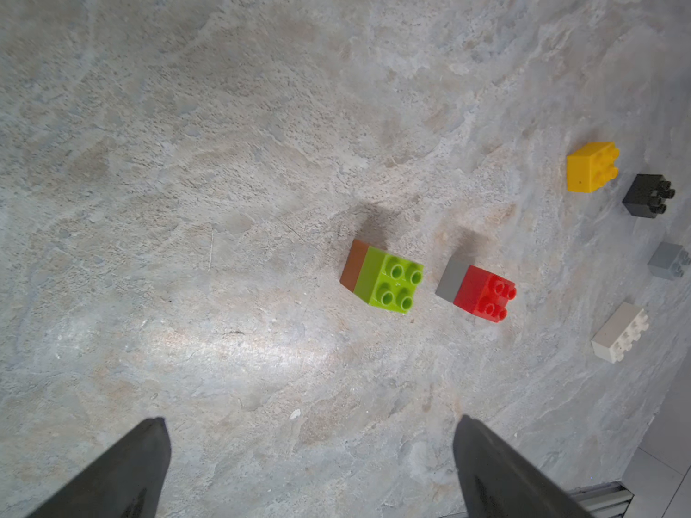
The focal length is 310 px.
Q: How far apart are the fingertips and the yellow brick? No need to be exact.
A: From the fingertips, the distance to the yellow brick comes to 0.31 metres.
